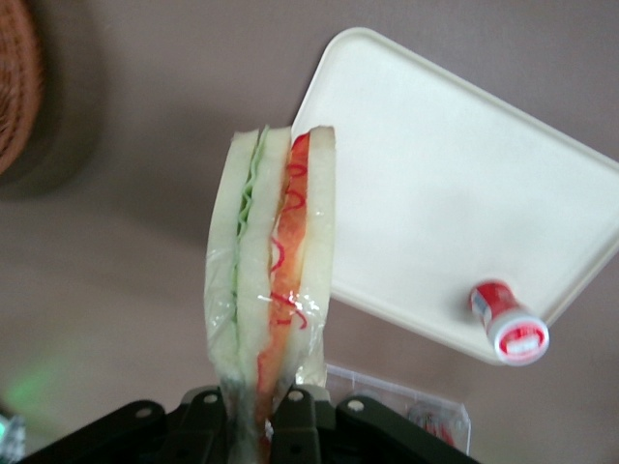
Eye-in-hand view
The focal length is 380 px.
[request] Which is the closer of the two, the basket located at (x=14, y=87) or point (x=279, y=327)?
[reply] point (x=279, y=327)
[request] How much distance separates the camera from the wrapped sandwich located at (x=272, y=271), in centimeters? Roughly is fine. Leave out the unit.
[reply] 14
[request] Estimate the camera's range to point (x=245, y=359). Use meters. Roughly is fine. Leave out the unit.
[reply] 0.13
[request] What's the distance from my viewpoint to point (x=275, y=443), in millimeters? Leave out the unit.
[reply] 94
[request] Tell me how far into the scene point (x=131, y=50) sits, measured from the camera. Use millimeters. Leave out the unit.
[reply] 362
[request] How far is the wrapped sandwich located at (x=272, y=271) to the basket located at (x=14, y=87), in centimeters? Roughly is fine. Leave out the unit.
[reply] 34
